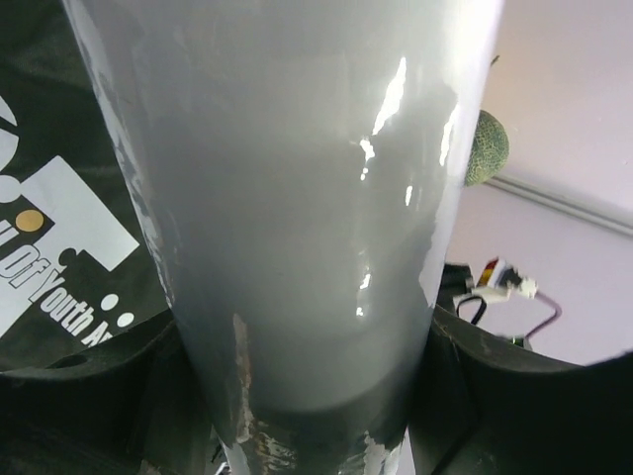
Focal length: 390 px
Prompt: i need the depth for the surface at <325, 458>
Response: 9.4 cm

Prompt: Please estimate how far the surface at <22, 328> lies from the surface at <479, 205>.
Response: 97.9 cm

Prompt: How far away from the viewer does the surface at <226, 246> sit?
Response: 6.3 cm

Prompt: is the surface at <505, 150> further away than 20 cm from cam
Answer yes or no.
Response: Yes

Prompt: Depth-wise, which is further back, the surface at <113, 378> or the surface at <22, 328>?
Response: The surface at <22, 328>

